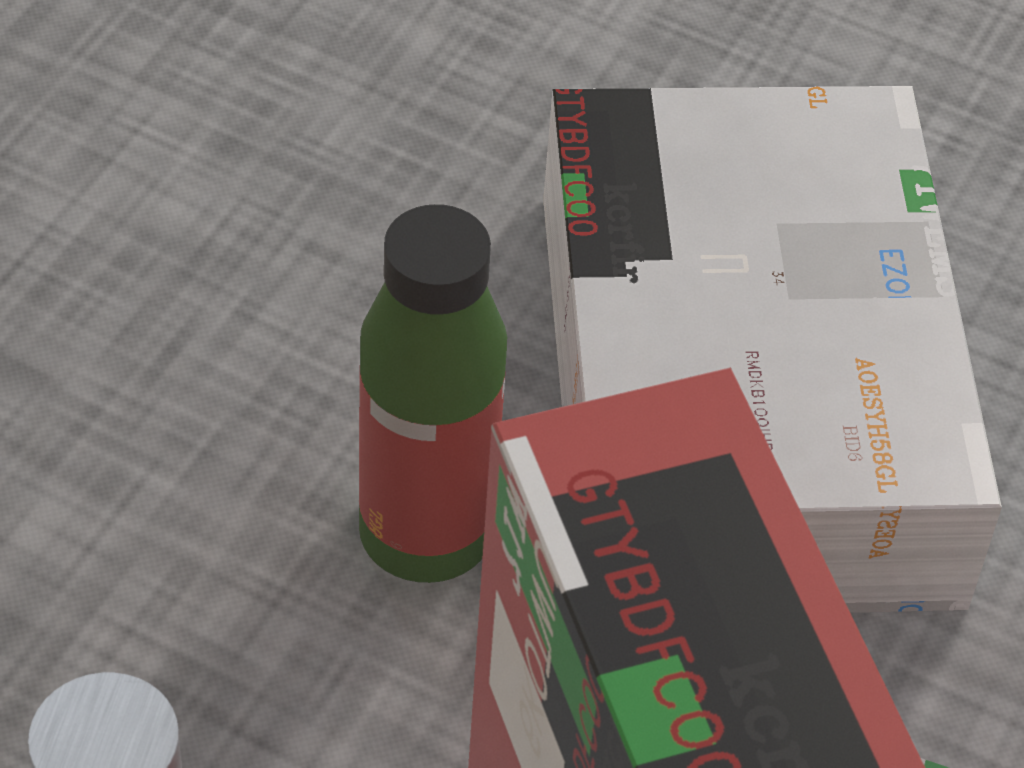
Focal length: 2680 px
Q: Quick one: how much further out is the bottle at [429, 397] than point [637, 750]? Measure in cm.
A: ~21 centimetres
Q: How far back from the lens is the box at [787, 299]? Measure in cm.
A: ~85 centimetres
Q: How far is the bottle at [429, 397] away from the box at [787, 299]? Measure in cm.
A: ~14 centimetres
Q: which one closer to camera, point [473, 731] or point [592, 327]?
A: point [473, 731]
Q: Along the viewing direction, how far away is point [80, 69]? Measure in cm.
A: ~98 centimetres
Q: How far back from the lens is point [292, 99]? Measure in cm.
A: ~98 centimetres
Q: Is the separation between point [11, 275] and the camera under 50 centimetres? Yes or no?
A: no
